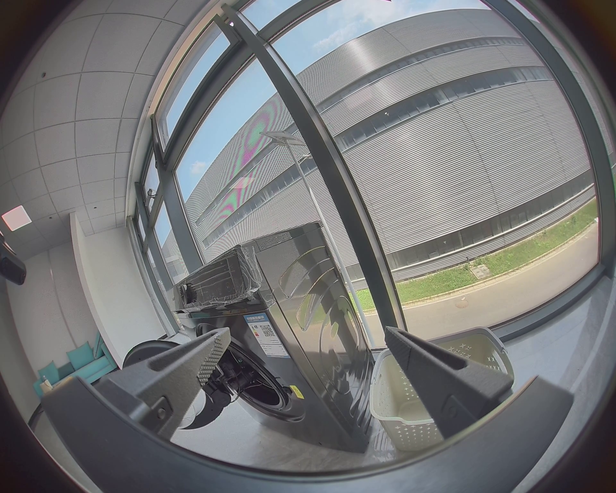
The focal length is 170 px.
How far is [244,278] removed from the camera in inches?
10.96

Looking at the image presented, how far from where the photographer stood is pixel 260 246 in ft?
1.064

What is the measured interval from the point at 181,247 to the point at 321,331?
155.7 cm

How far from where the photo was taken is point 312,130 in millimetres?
545

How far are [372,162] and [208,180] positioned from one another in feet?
3.863

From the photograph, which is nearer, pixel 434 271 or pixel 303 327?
pixel 303 327

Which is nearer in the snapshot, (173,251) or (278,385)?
(278,385)

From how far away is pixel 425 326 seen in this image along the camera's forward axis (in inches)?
25.69

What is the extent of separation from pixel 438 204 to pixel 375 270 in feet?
1.170

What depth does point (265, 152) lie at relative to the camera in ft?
2.716

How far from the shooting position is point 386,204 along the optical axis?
62.4 cm

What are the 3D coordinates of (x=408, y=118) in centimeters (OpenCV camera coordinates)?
(39.9, -50.1, 49.4)

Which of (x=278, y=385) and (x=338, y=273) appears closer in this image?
(x=278, y=385)

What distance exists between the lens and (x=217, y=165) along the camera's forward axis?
105.0 centimetres

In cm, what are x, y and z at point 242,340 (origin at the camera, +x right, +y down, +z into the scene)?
(-15.5, 22.6, 35.2)

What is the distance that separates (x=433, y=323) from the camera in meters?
0.632

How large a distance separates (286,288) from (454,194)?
26.74 inches
